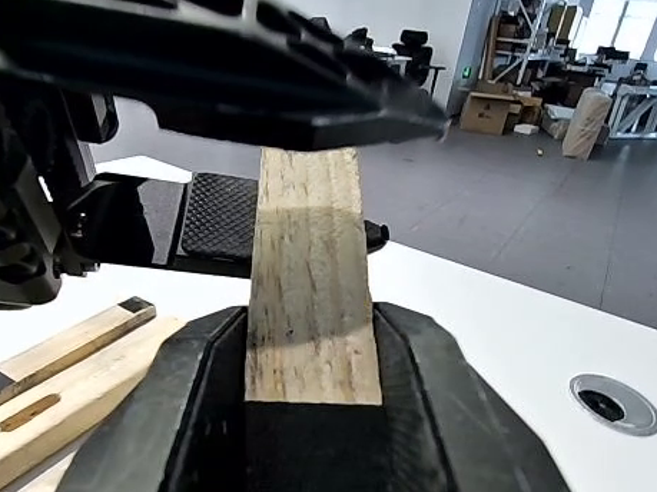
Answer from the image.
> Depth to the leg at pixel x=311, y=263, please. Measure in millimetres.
Somewhere near 100 mm.
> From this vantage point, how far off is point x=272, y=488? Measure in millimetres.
About 67 mm.
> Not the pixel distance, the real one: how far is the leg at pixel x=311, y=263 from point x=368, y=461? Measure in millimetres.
About 45 mm.
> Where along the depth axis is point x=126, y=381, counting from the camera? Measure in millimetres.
The camera is 264 mm from point x=126, y=381.
